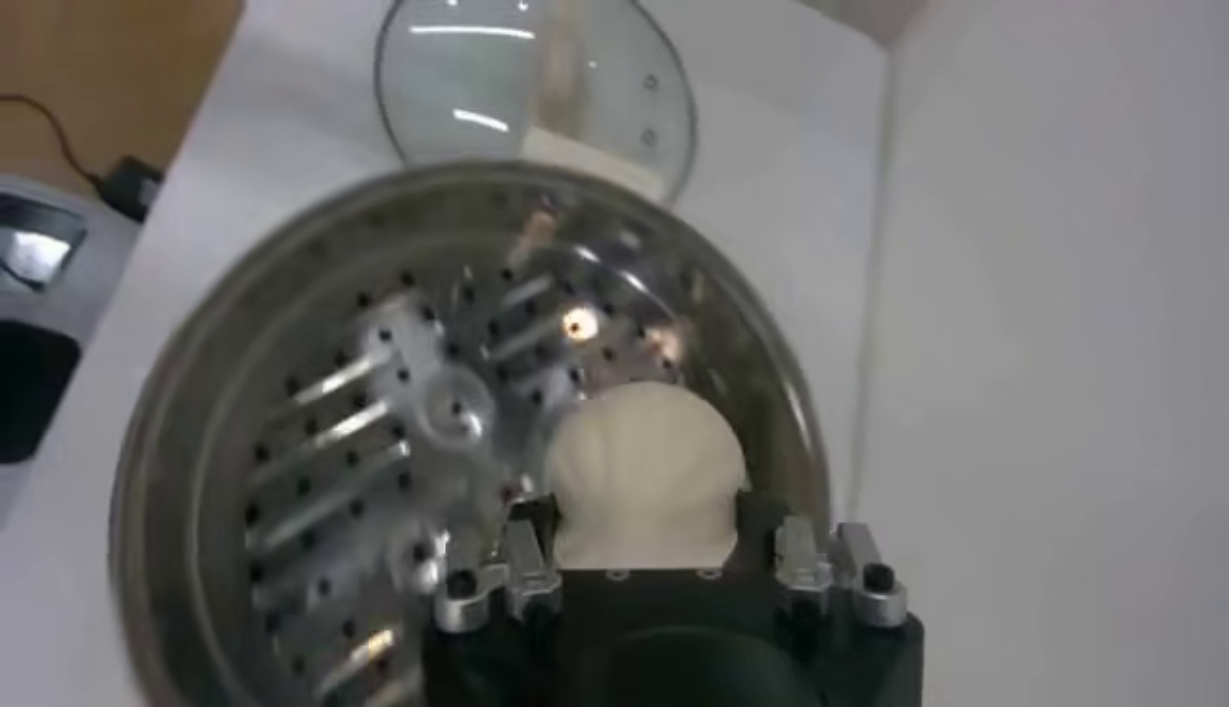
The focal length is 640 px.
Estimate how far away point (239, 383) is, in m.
0.296
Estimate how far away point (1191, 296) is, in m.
0.339
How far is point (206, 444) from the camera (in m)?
0.284
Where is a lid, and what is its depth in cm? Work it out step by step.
Position in the image: (509, 73)
Edge pixels: (377, 62), (694, 107)
Span in the image = sqrt((694 - 377)^2 + (107 - 62)^2) = 320 px
Real span ≈ 27.5 cm
Depth = focal length * real span / span in the image = 640 * 27.5 / 320 = 55.0 cm
